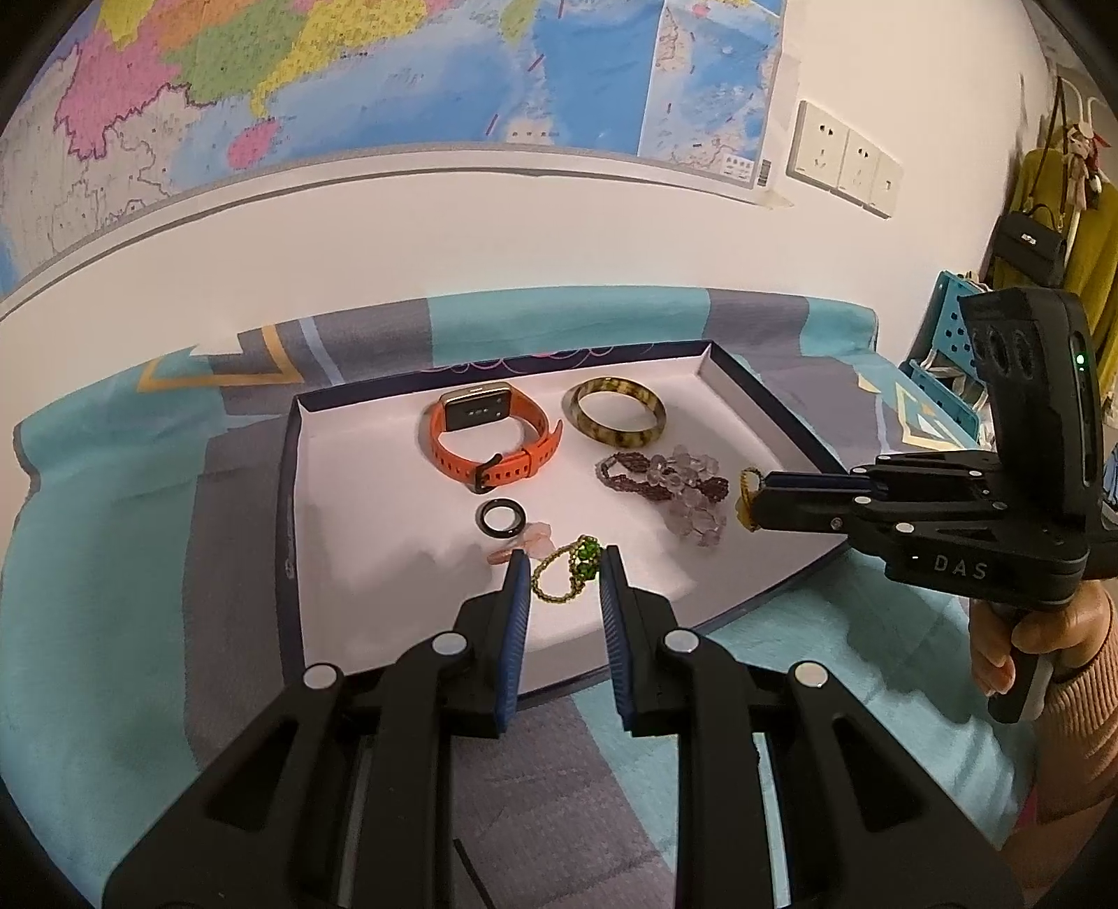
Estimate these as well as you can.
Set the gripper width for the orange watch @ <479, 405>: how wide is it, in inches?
roughly 2.6in
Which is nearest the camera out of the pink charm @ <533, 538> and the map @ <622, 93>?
the pink charm
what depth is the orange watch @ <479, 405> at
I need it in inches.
roughly 9.5in
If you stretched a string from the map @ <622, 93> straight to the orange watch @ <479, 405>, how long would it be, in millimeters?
roughly 254mm
